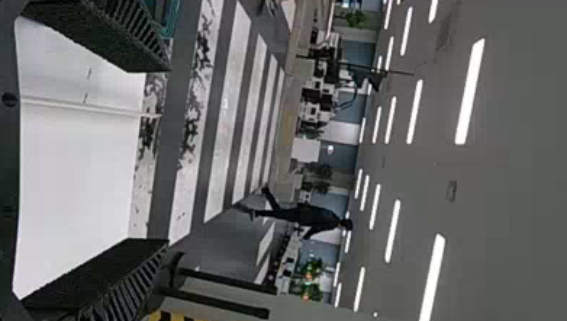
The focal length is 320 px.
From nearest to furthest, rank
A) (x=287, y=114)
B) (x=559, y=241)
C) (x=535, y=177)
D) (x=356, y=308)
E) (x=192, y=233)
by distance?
(x=559, y=241) < (x=535, y=177) < (x=192, y=233) < (x=287, y=114) < (x=356, y=308)

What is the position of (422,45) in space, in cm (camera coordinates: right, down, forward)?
(286.8, -236.8, 641.1)

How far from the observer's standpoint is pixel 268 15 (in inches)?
170.31

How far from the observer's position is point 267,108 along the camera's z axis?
5304 mm

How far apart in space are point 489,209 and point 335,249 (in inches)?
463.06

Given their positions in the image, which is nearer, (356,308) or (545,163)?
(545,163)

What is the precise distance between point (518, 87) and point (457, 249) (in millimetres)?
1773

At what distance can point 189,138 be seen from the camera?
254.9 centimetres

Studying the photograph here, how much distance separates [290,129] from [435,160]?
3.753 meters

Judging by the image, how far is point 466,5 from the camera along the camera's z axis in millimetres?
4483

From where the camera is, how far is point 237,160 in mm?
4012

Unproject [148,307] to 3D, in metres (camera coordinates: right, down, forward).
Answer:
(-0.988, 1.074, 2.303)

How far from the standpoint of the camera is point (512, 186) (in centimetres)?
267.6

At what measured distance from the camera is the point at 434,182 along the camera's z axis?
4.541 metres

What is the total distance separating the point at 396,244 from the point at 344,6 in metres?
11.630

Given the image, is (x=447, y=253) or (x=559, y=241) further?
(x=447, y=253)

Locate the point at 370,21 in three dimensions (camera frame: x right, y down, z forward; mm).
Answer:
(3933, -6312, 14063)

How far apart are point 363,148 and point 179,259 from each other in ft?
37.435

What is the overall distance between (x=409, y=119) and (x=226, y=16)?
15.768 feet

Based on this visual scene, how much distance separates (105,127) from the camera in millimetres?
503

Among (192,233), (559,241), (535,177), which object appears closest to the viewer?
(559,241)

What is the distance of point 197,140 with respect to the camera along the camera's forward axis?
2727 mm
